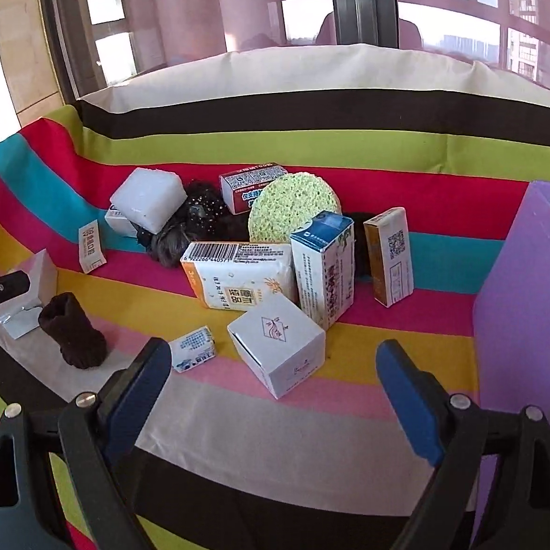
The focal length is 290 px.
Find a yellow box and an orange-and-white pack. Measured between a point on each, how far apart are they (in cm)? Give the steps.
Yellow box: pixel (390, 256), depth: about 17.4 cm
Orange-and-white pack: pixel (239, 273), depth: about 17.2 cm
Difference across the image: about 9.5 cm
Depth difference = 17.4 - 17.2 = 0.2 cm
Distance = sqrt(difference across the image^2 + depth difference^2) = sqrt(9.5^2 + 0.2^2) = 9.5 cm
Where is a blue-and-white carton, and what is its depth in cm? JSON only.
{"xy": [324, 268], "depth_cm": 14.8}
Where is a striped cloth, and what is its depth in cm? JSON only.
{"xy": [270, 442], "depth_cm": 13.9}
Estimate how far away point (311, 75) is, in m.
0.228
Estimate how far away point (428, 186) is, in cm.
23.4
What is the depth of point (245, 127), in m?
0.273
